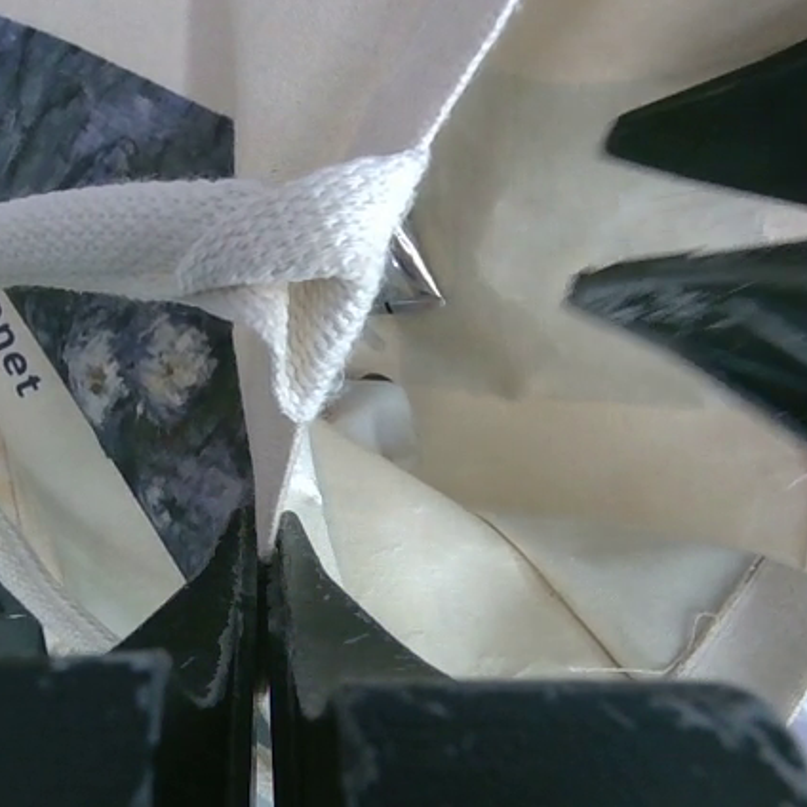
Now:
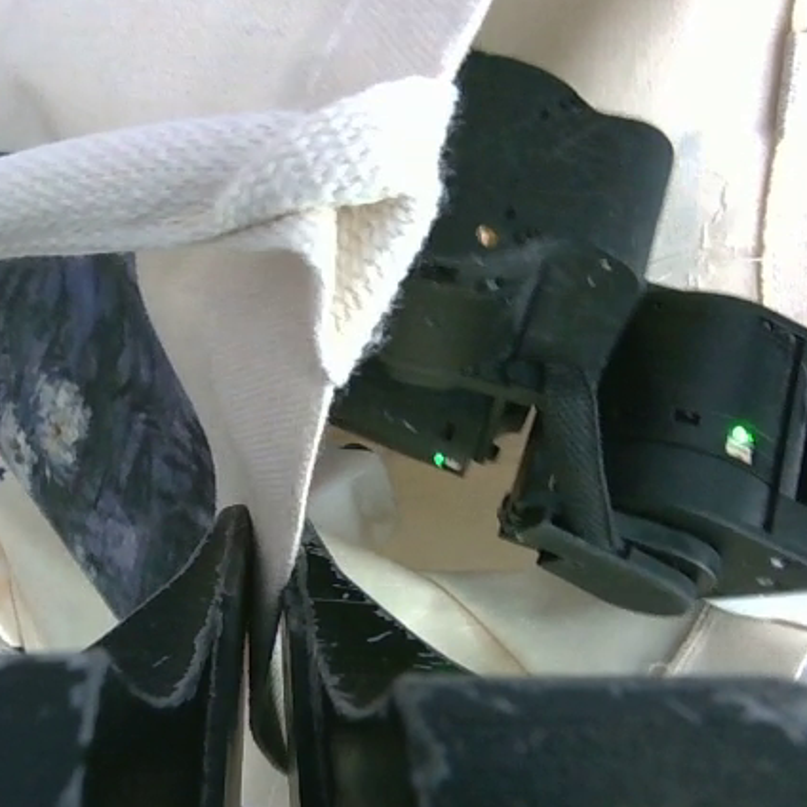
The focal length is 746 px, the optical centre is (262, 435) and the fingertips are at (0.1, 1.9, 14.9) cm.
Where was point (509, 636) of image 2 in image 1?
[556, 576]
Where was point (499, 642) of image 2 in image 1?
[546, 580]
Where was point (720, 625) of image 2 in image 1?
[769, 577]
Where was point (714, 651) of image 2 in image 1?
[761, 605]
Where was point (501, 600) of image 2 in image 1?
[549, 540]
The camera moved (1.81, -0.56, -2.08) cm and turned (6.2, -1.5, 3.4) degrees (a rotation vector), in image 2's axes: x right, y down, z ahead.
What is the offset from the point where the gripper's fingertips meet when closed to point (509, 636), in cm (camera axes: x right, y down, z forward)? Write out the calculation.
In image 1: (556, 576)
Lens distortion: small
Without the rotation = (556, 576) rotated by (-6.2, 1.5, -3.4) degrees = (597, 645)
Disparity in x = 597 - 509 = 88 px
Pixels from centre = 597 - 262 = 335 px
Depth = (focal length * move right - pixels from centre * move ahead) / disparity = (746 * 1.81 - 335 * (-2.08)) / 88 = (1350.26 - (-696.8)) / 88 = 2047.06 / 88 = 23.3 cm
Right of the camera = (x - centre x) * depth / focal length = (509 - 262) * 23.3 / 746 = 7.7 cm
Down from the camera = (y - centre y) * depth / focal length = (636 - 435) * 23.3 / 746 = 6.3 cm
From the fingertips = (right, down, depth) - fingertips = (7.7, 6.3, 23.3) - (0.1, 1.9, 14.9) = (7.6, 4.4, 8.4) cm
Between the fingers? no
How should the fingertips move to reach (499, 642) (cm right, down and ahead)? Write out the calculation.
In image 1: (546, 580)
Lens distortion: small
Without the rotation = (546, 580) rotated by (-6.2, 1.5, -3.4) degrees = (587, 649)
Disparity in x = 587 - 499 = 88 px
Pixels from centre = 587 - 262 = 325 px
Depth = (focal length * move right - pixels from centre * move ahead) / disparity = (746 * 1.81 - 325 * (-2.08)) / 88 = (1350.26 - (-676)) / 88 = 2026.26 / 88 = 23.0 cm
Right of the camera = (x - centre x) * depth / focal length = (499 - 262) * 23.0 / 746 = 7.3 cm
Down from the camera = (y - centre y) * depth / focal length = (642 - 435) * 23.0 / 746 = 6.4 cm
From the fingertips = (right, down, depth) - fingertips = (7.3, 6.4, 23.0) - (0.1, 1.9, 14.9) = (7.2, 4.5, 8.1) cm
Between the fingers? no
